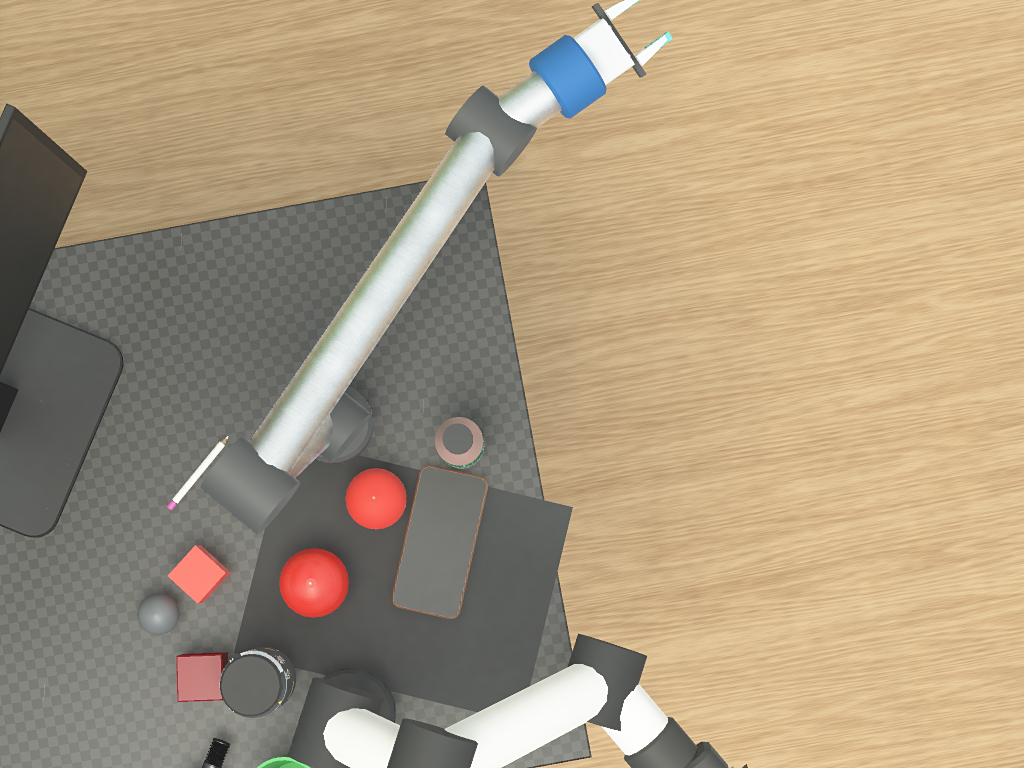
Depth estimate for the point at (604, 49), please. Answer: roughly 2.2 m
What distance separates the bolt @ (216, 754) from the camera? Answer: roughly 2.2 m
Camera-to-jar @ (257, 682) range? Answer: roughly 2.2 m
How far away does the point at (573, 58) sit from the point where this was shot? Answer: roughly 2.2 m
